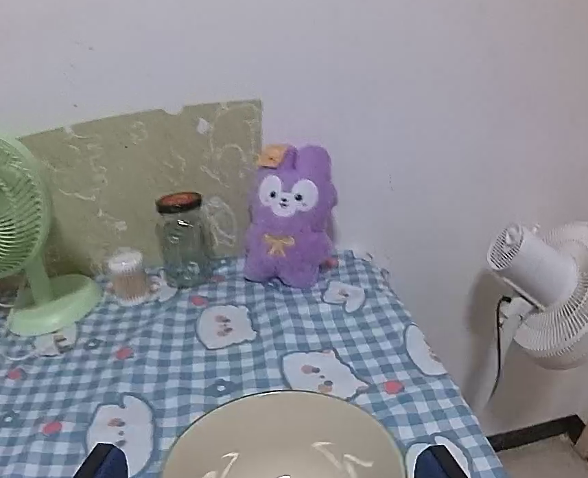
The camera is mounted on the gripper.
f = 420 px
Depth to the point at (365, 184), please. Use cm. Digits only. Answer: 75
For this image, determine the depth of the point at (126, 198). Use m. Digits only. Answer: 0.69
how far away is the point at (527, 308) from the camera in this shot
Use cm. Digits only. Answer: 70
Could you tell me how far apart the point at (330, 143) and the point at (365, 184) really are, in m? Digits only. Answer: 0.10
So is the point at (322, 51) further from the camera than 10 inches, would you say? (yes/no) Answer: yes
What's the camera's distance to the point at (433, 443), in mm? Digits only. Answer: 354
